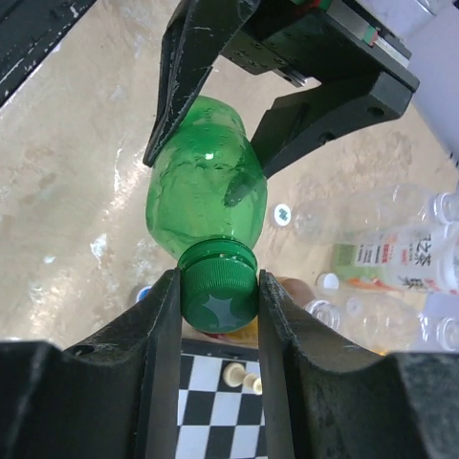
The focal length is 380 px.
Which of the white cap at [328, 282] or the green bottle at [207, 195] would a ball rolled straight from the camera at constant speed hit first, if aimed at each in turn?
the green bottle
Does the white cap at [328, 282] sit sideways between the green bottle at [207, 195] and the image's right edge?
yes
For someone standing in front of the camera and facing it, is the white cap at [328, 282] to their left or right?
left
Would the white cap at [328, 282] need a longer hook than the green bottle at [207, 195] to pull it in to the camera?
yes
